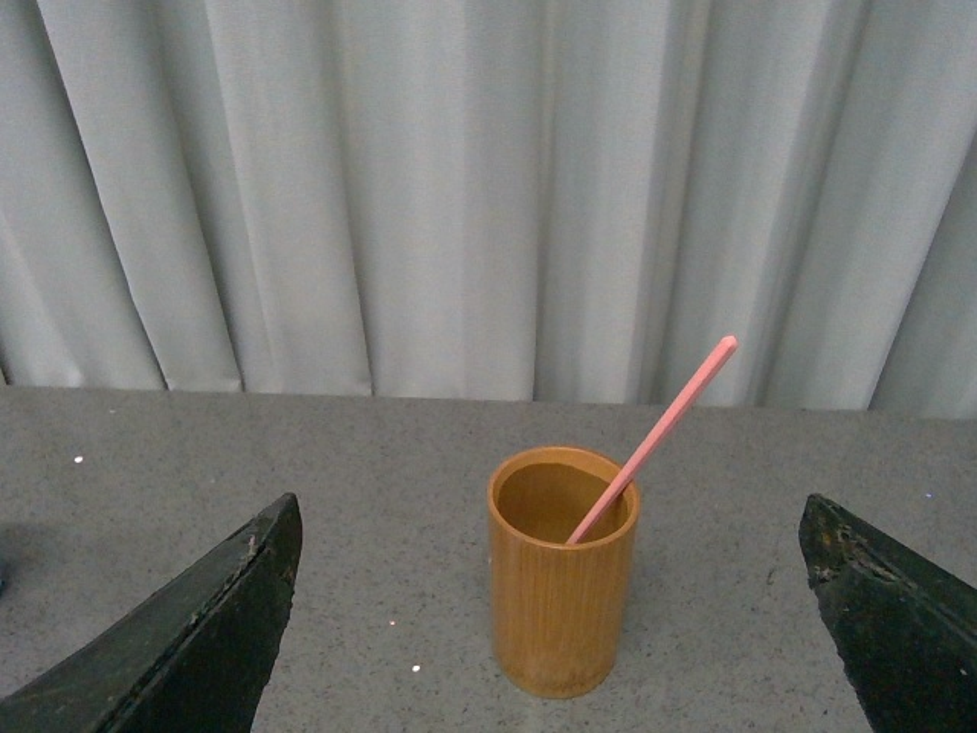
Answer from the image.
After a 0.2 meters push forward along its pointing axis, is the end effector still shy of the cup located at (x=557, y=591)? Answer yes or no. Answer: no
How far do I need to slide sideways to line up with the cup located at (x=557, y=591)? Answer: right by 0.027 meters
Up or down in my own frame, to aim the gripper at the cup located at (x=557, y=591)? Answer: down
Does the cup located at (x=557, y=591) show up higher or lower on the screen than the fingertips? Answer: lower
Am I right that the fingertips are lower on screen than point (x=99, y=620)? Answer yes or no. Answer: no
